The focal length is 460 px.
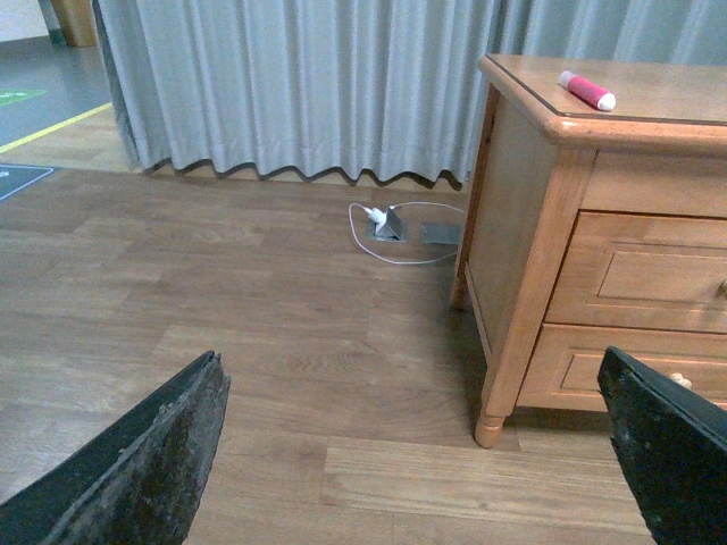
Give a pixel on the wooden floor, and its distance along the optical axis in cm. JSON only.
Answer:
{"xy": [227, 284], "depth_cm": 106.7}

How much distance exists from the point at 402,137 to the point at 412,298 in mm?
709

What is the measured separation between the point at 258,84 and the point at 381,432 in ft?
3.805

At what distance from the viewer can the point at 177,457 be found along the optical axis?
0.257 feet

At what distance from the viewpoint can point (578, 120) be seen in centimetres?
40.6

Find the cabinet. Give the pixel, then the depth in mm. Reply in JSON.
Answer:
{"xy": [510, 228], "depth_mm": 587}

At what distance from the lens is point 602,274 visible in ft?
1.658

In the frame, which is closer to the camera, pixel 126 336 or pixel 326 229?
pixel 126 336

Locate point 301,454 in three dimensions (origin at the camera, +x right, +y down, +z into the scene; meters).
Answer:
(-0.094, 0.270, 0.695)

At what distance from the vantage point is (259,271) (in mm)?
1112

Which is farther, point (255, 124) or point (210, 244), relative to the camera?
point (255, 124)

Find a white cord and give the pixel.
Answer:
[374, 214]

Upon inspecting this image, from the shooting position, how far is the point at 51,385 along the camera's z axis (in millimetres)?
800

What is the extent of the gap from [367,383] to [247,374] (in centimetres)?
22.3

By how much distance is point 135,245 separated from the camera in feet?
3.908

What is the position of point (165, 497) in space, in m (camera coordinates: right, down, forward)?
(-0.033, 0.037, 0.075)

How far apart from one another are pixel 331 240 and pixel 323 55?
0.594 metres

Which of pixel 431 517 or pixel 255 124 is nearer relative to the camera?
pixel 431 517

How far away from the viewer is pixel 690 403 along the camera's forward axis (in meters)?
0.078

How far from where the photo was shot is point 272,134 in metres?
1.522
